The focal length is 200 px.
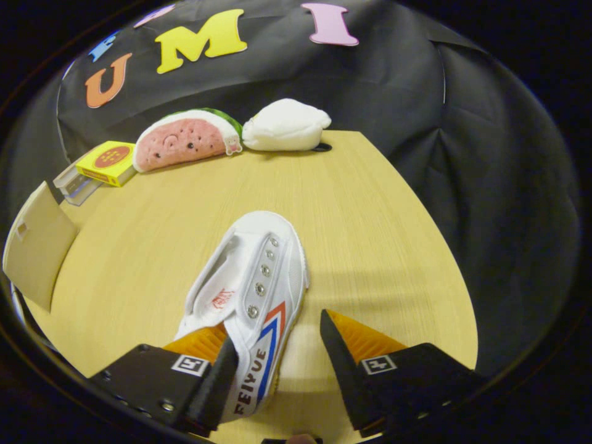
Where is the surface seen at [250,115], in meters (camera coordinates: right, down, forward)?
(-0.151, -0.417, 0.572)

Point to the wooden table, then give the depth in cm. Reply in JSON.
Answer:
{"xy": [370, 234], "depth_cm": 23.1}

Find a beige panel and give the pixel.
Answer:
(37, 246)

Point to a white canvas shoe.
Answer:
[265,259]

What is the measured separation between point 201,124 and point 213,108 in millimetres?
277

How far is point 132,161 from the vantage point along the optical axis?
370 mm

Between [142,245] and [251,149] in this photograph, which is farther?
[251,149]

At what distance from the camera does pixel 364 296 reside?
0.17 meters

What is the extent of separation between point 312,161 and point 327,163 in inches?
1.26

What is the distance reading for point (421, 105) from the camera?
519 millimetres

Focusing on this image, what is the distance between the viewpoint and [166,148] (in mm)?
358

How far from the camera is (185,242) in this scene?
0.23 m

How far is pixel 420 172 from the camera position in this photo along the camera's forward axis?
712mm

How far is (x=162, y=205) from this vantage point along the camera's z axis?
300mm

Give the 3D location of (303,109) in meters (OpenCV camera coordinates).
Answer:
(0.016, -0.261, 0.340)

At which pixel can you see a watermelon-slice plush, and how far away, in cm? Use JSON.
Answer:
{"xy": [185, 139], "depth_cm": 35.7}

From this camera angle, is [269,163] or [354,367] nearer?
[354,367]

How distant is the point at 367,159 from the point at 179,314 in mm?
456

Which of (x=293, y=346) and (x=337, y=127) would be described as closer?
(x=293, y=346)

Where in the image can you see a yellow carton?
(108, 161)

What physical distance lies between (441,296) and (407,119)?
0.75 metres

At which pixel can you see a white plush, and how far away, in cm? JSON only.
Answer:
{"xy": [287, 126], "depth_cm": 34.8}

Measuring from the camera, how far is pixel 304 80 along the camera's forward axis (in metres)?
0.49
